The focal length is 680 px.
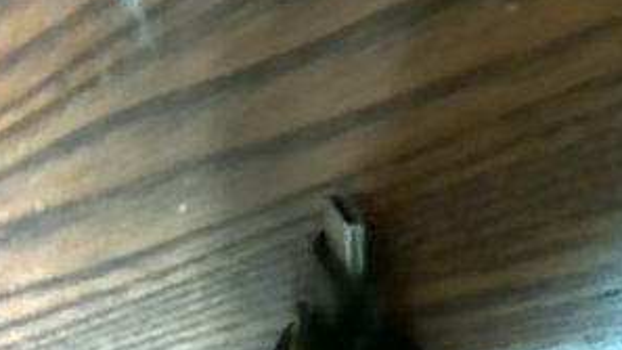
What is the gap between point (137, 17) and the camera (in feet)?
0.28

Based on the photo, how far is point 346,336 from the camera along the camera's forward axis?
0.09 meters

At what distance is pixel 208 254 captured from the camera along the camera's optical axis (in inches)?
3.96

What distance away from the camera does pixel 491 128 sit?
0.249ft

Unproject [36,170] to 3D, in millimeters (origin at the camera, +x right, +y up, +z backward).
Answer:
(-40, 1, -104)

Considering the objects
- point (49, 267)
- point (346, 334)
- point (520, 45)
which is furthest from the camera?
point (49, 267)

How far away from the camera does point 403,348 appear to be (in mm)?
86

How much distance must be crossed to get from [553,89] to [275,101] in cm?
3.3

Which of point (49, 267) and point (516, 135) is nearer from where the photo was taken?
point (516, 135)

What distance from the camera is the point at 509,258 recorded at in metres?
0.08

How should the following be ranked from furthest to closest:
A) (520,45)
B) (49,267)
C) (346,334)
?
(49,267) → (346,334) → (520,45)

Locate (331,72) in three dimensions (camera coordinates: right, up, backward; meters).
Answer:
(0.003, 0.012, -0.079)

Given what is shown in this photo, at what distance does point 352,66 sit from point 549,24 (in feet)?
0.07

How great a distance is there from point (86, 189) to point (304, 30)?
0.04 meters

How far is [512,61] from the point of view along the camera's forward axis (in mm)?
71

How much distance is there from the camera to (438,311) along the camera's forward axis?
0.301 feet

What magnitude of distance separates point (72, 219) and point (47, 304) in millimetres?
21

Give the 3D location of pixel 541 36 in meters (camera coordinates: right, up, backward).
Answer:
(0.024, 0.015, -0.069)

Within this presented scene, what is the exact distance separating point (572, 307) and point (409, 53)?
0.04m

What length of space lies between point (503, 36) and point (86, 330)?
8.5 centimetres

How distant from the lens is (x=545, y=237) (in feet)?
0.27

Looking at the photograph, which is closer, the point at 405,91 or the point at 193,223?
the point at 405,91

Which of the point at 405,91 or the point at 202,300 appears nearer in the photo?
the point at 405,91
